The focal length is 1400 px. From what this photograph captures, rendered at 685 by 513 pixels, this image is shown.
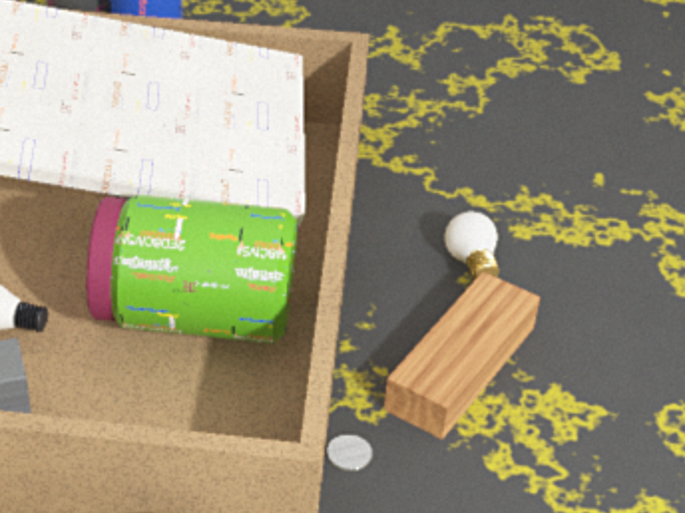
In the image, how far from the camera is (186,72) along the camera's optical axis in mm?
935

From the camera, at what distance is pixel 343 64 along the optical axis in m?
1.005

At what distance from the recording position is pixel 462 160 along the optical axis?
3.346ft

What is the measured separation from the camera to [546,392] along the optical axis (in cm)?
84.9

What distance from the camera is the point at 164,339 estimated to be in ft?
2.813

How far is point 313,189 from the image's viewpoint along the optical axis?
97.9 centimetres

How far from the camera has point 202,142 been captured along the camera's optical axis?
0.894m

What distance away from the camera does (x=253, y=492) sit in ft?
2.349

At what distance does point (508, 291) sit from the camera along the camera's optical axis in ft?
2.874

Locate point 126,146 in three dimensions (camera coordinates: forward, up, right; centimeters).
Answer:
(87.2, 6.9, -13.5)
